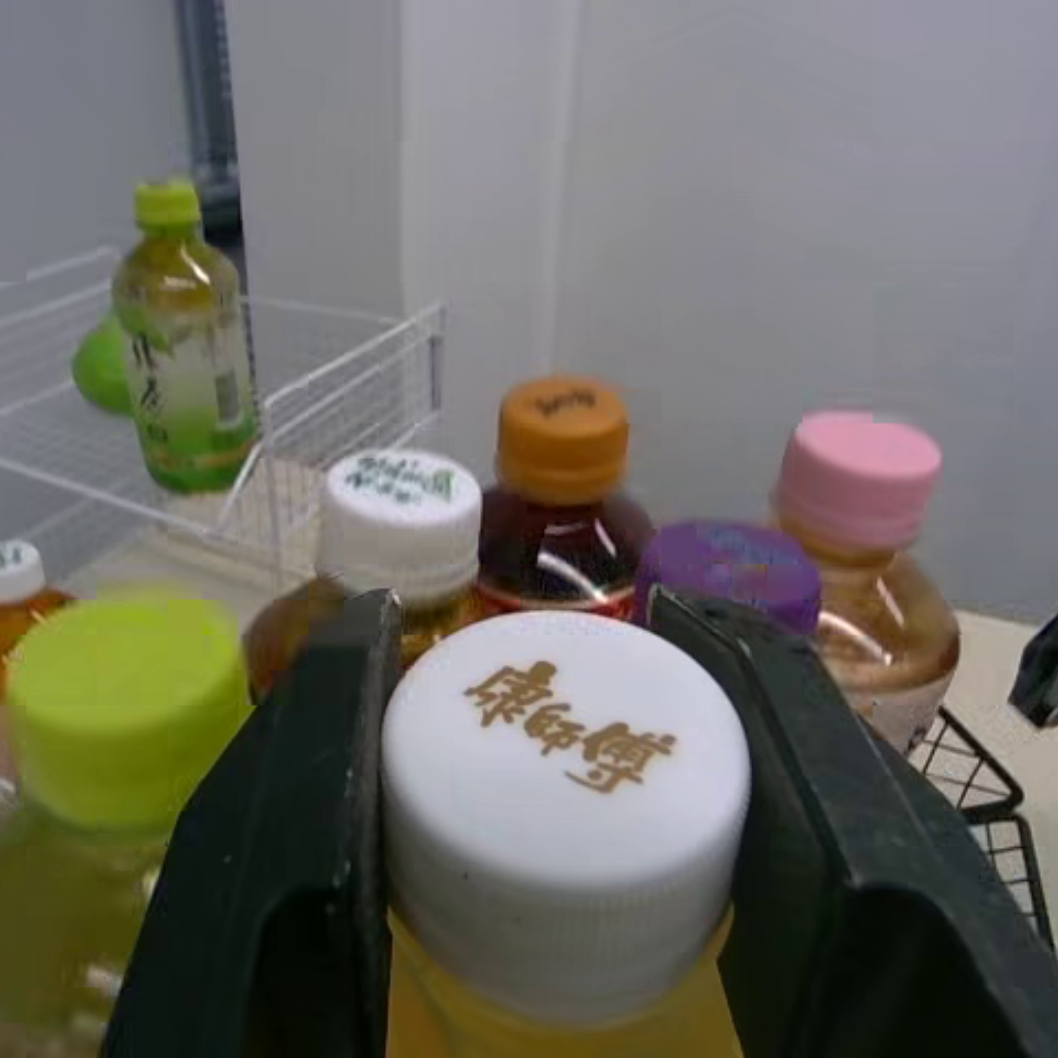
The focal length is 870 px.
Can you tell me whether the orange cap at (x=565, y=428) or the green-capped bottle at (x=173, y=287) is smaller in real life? The orange cap.
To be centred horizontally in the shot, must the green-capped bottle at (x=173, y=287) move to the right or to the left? Right.
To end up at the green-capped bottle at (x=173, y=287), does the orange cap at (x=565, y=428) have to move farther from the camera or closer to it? Farther.
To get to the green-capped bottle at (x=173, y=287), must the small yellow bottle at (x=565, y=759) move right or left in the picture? Left.
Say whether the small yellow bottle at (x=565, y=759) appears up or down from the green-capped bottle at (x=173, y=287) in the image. Down.
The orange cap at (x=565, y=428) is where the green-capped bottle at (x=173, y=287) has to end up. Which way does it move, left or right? Right.
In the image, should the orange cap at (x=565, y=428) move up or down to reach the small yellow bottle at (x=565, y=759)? Down.
